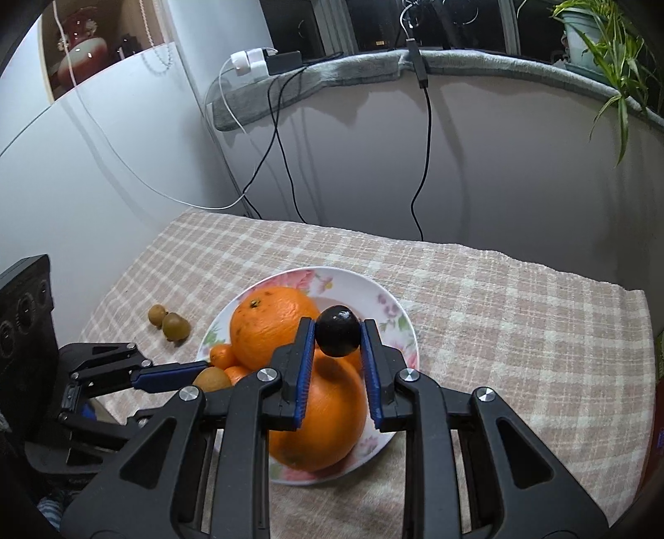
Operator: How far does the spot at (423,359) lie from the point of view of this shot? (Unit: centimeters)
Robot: 18.1 centimeters
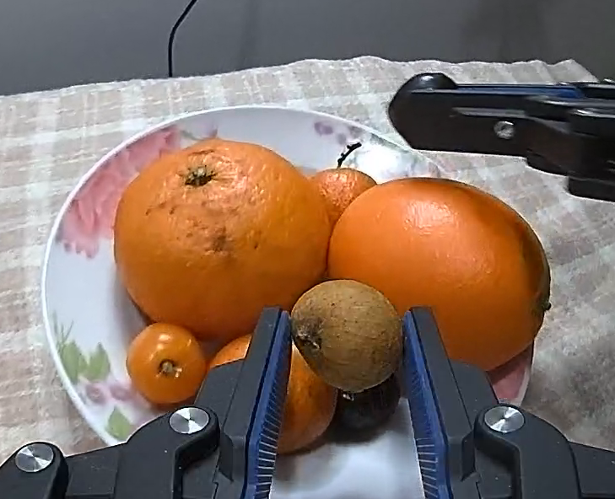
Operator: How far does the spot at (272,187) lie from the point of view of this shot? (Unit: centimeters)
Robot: 16.0 centimeters
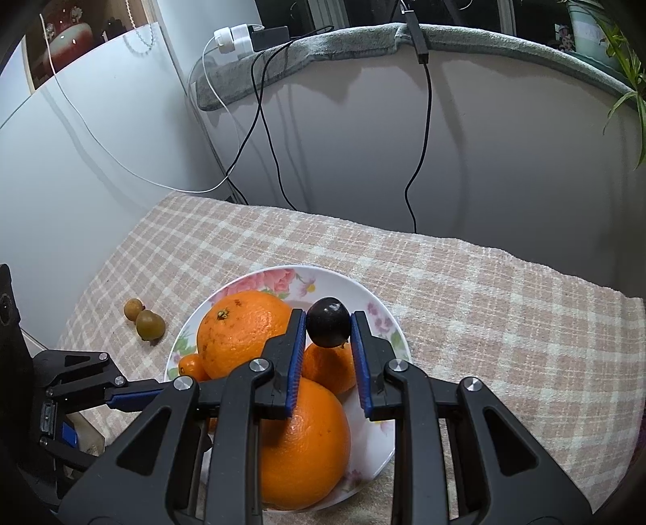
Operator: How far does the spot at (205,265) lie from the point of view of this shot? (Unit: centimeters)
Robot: 26.9 centimeters
